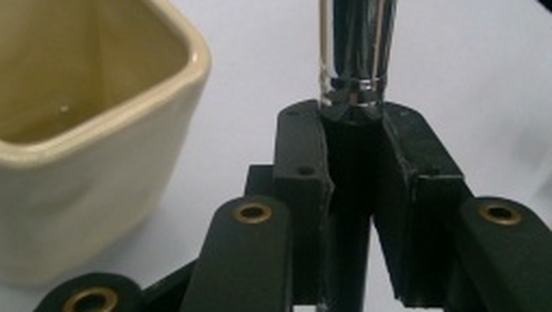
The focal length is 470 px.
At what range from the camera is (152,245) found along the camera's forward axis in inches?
9.26

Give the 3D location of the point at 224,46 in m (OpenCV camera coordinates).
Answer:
(-0.036, -0.076, 0.324)

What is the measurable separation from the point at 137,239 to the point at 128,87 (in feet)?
0.243

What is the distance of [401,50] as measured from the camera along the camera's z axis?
396mm

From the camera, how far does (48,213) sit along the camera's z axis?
0.487ft

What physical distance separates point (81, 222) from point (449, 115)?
0.973ft

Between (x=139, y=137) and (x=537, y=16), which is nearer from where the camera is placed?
(x=139, y=137)

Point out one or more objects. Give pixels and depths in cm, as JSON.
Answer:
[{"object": "brush", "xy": [360, 7], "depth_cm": 8.4}]

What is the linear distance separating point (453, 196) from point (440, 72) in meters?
0.351

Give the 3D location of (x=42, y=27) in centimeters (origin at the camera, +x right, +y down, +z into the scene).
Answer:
(-9.4, -5.2, 19.1)

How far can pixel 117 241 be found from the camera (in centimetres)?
23.1

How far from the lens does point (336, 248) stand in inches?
4.20

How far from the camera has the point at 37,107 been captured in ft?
0.751

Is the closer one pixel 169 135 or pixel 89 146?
pixel 89 146

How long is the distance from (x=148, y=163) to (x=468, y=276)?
0.129 meters

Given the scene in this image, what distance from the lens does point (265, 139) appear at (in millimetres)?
295

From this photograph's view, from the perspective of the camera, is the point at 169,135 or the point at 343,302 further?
the point at 169,135

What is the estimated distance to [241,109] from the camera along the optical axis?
0.301m
